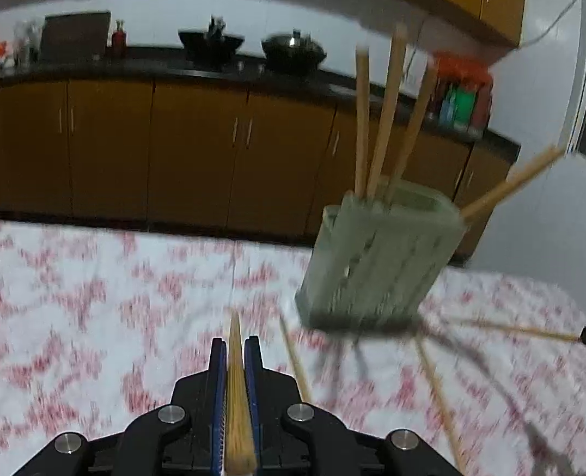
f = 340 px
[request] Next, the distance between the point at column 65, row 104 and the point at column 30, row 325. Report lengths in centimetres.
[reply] 129.5 centimetres
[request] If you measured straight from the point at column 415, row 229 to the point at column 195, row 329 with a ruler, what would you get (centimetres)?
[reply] 21.4 centimetres
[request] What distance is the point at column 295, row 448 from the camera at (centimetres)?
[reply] 6.7 centimetres
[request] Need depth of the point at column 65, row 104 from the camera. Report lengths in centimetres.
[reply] 109.4 centimetres
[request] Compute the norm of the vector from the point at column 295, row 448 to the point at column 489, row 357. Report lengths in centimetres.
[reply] 40.0 centimetres
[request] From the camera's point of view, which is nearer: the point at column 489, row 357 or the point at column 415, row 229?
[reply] the point at column 415, row 229
